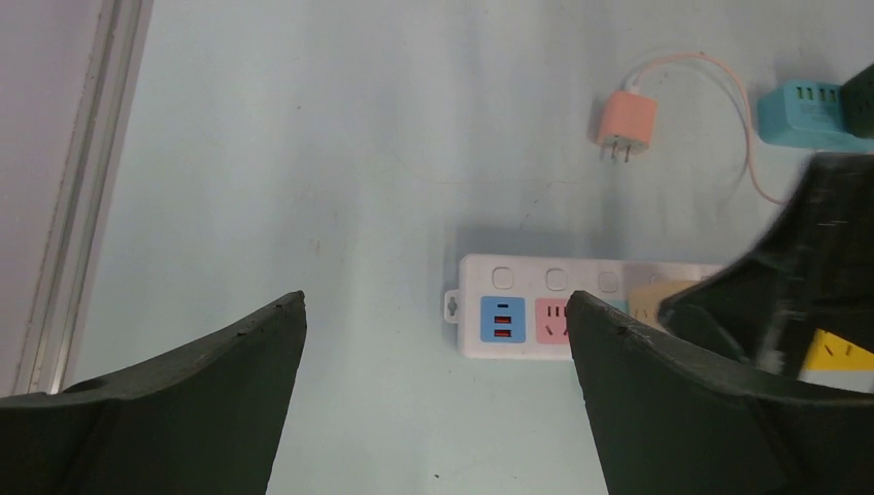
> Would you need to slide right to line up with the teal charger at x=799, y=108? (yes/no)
yes
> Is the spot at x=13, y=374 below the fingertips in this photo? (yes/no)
yes
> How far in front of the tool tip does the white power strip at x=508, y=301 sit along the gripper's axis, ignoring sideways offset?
10.3 cm
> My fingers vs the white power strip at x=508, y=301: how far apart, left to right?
5.3 cm to the right
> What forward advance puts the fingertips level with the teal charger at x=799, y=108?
26.4 cm
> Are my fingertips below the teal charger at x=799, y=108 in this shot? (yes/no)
yes
